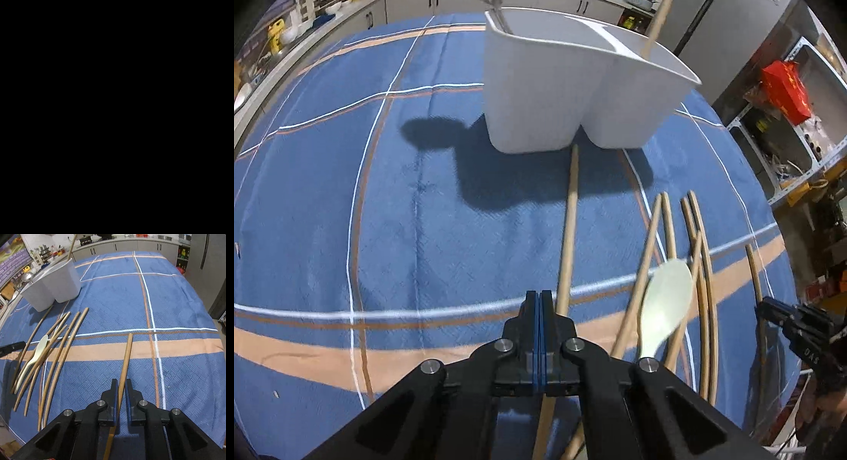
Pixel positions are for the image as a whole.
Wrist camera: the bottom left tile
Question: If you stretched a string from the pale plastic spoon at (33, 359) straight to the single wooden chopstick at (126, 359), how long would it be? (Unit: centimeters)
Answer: 18.3 centimeters or so.

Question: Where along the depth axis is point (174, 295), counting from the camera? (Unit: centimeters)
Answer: Approximately 18.2 centimeters.

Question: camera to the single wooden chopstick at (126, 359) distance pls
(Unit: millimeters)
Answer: 140 millimeters from the camera.

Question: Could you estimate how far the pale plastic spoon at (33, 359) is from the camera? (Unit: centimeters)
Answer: Estimated at 17.3 centimeters.

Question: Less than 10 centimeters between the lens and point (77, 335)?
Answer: no

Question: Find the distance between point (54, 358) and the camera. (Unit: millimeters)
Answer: It's about 165 millimeters away.

